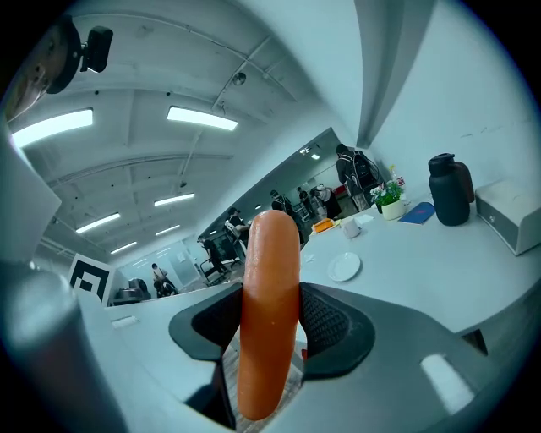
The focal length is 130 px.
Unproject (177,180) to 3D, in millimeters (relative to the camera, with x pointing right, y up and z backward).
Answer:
(-2883, 1189, -3376)

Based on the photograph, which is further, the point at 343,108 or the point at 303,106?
the point at 303,106

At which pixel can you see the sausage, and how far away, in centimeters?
(269, 313), 7.8 centimeters

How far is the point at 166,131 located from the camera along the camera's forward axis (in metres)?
1.68

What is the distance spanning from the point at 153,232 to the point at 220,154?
4.42 meters

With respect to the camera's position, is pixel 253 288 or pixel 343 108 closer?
pixel 253 288

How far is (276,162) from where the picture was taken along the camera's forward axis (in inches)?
116.22

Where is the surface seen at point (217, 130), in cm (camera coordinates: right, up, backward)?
(-117.5, 195.0, -238.1)

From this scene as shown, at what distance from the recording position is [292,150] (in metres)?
2.65

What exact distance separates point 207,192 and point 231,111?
3421 mm

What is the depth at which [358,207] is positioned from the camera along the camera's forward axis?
1591 millimetres

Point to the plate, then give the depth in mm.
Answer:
(344, 266), 413 mm

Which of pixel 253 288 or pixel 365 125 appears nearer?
pixel 253 288

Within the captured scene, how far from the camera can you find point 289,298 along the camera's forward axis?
0.279 feet

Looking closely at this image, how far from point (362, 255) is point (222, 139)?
136.78 inches

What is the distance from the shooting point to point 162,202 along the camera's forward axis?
108.09 inches

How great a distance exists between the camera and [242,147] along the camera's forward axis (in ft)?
11.08

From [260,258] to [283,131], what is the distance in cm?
328.3

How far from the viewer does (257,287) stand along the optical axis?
0.09 m
